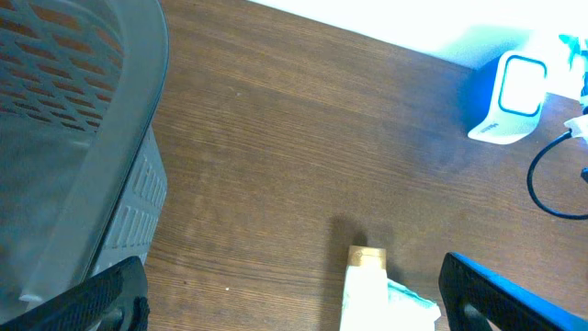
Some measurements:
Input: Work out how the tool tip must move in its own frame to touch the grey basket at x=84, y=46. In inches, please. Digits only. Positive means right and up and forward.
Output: [-5.7, +2.2, +5.8]
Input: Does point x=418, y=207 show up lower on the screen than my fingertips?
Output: no
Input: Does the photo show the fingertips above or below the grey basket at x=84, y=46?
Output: below
